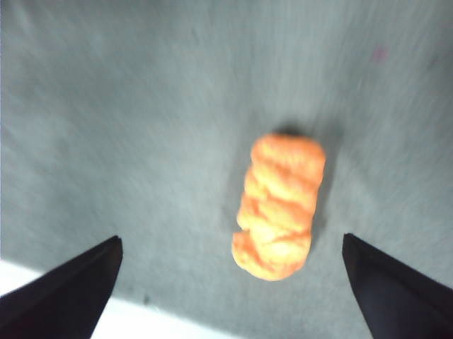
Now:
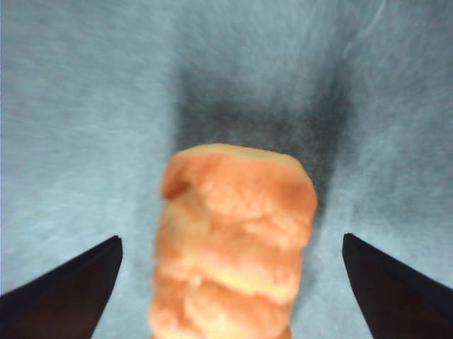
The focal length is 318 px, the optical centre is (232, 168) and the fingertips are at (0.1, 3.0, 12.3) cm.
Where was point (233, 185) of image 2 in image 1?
[286, 150]
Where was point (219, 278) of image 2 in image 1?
[277, 193]
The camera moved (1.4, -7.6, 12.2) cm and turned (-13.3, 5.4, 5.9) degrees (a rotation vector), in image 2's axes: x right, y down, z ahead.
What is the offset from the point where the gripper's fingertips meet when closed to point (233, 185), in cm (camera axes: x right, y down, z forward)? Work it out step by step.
Match in image 1: (286, 150)
Lens distortion: small
Corrected for the turn = (286, 150) rotated by (13.3, -5.4, -5.9) degrees = (251, 70)
Parallax in y = 70 - 185 = -115 px
Pixels from centre = 70 - 168 = -98 px
Depth = (focal length * move down - pixels from centre * move ahead) / parallax = (318 * (-7.6) - (-98) * 12.2) / (-115) = (-2416.8 - (-1195.6)) / (-115) = -1221.2 / (-115) = 10.6 cm
Right of the camera = (x - centre x) * depth / focal length = (233 - 232) * 10.6 / 318 = 0.0 cm
Down from the camera = (y - centre y) * depth / focal length = (185 - 168) * 10.6 / 318 = 0.6 cm
From the fingertips = (right, down, depth) - fingertips = (0.0, 0.6, 10.6) - (0.1, 3.0, 12.3) = (-0.1, -2.4, -1.7) cm
Between the fingers? no
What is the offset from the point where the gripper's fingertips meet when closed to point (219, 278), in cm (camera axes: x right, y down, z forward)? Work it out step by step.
Match in image 1: (277, 193)
Lens distortion: small
Corrected for the turn = (277, 193) rotated by (13.3, -5.4, -5.9) degrees = (245, 116)
Parallax in y = 116 - 278 = -162 px
Pixels from centre = 116 - 168 = -52 px
Depth = (focal length * move down - pixels from centre * move ahead) / parallax = (318 * (-7.6) - (-52) * 12.2) / (-162) = (-2416.8 - (-634.4)) / (-162) = -1782.4 / (-162) = 11.0 cm
Right of the camera = (x - centre x) * depth / focal length = (219 - 232) * 11.0 / 318 = -0.4 cm
Down from the camera = (y - centre y) * depth / focal length = (278 - 168) * 11.0 / 318 = 3.8 cm
From the fingertips = (right, down, depth) - fingertips = (-0.4, 3.8, 11.0) - (0.1, 3.0, 12.3) = (-0.5, 0.8, -1.3) cm
Between the fingers? yes
